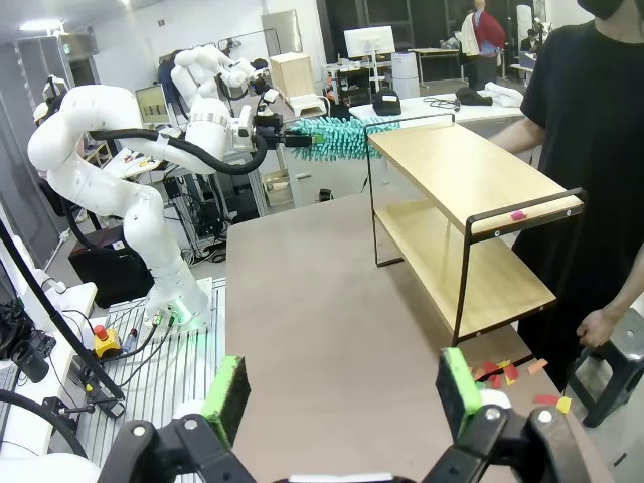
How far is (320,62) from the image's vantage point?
486.9 cm

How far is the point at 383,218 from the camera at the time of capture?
79.8 cm

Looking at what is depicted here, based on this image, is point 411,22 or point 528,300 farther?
point 411,22

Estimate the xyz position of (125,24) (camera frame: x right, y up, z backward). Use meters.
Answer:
(-2.521, 3.084, -3.859)

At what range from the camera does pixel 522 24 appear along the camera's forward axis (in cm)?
363.0

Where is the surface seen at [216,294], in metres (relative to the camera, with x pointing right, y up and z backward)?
(-0.299, -0.135, -1.137)

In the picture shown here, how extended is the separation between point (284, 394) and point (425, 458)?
0.947 ft

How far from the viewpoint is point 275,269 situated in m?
0.984

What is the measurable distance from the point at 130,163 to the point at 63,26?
11.221 ft

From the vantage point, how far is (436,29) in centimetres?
478.4

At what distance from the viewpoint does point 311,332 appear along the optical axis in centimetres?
77.4

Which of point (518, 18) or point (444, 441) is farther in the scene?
point (518, 18)

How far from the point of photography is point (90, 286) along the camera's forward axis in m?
1.153

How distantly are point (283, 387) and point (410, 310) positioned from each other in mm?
307

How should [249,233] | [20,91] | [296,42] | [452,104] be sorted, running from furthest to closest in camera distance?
[296,42] → [20,91] → [452,104] → [249,233]

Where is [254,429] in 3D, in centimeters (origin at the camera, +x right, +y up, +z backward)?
(-10.3, -32.3, -61.1)

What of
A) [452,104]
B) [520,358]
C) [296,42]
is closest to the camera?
[520,358]

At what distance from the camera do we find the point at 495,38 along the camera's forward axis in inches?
128.52

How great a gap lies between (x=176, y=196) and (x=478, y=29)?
357.0 cm

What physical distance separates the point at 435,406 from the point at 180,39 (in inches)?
204.17

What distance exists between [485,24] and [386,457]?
14.111 ft

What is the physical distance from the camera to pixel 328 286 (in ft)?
2.878

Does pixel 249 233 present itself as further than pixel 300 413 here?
Yes
